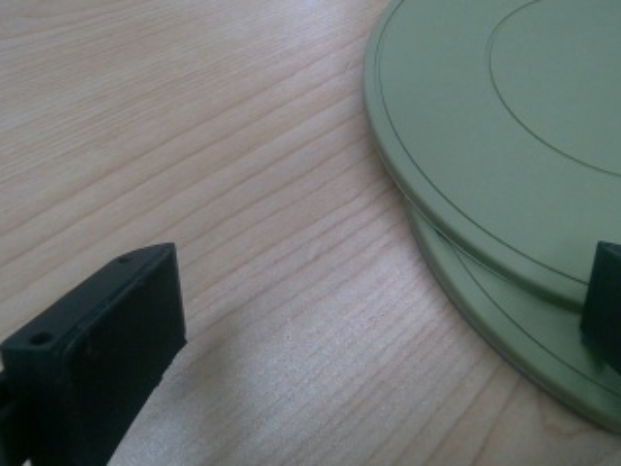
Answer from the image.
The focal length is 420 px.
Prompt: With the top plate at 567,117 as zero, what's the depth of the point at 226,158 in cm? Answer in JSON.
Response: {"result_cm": 2.6}

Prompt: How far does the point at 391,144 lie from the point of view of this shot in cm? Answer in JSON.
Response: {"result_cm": 11.3}

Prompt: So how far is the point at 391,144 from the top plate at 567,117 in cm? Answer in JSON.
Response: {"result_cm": 5.2}

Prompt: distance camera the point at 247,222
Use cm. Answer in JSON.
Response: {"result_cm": 12.8}

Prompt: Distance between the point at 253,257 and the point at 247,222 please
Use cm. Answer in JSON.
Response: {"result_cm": 1.2}

